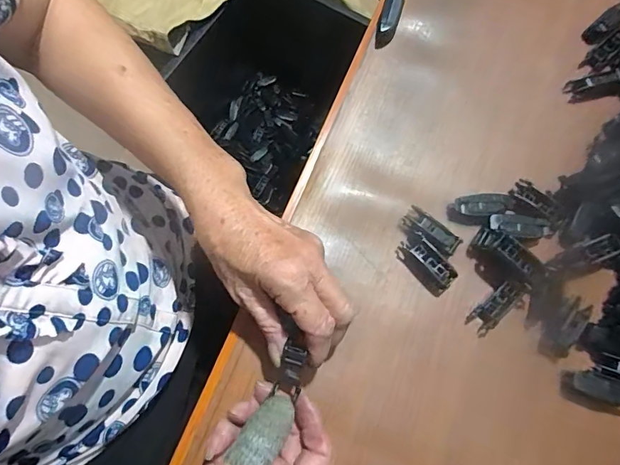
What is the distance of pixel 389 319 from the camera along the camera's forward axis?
1.144 ft

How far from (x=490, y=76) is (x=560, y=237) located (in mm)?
162

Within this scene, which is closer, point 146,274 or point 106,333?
point 106,333

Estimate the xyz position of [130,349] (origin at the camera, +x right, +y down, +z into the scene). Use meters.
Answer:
(-0.153, 0.099, 0.365)

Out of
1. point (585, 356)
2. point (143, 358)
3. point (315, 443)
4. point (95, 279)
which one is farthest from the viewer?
point (143, 358)

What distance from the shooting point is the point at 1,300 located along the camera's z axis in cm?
25.2

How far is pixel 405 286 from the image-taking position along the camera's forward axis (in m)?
0.355

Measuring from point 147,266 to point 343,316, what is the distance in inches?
7.89

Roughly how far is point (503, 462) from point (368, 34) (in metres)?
0.377

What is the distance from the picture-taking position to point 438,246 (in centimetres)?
34.8

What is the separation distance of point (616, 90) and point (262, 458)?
43.1 cm

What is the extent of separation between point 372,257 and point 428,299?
56mm

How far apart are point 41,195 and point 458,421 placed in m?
0.334

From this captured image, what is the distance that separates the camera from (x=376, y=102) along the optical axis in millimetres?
401

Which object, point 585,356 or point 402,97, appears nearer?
point 585,356

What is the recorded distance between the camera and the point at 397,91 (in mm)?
404

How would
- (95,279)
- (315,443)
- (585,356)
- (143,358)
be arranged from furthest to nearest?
(143,358), (585,356), (95,279), (315,443)

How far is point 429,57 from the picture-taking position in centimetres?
41.3

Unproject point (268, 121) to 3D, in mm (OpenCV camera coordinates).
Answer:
(-100, -265, 1003)

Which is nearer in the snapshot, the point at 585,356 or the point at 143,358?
the point at 585,356

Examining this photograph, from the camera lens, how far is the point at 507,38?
0.422 meters

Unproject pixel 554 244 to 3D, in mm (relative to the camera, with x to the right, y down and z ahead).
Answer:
(202, 9, 366)

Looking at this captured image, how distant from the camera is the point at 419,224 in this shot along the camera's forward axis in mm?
349
